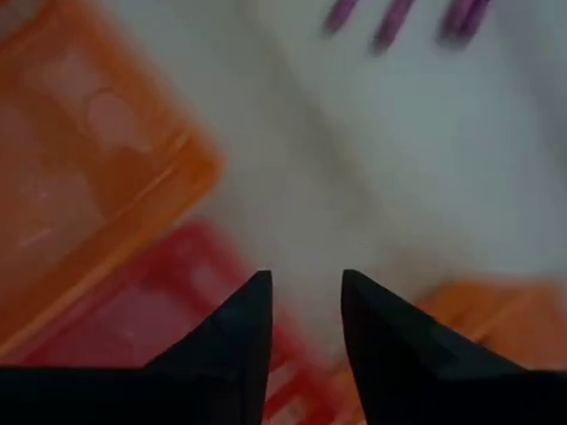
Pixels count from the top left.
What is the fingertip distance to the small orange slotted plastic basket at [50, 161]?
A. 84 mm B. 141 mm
B. 141 mm
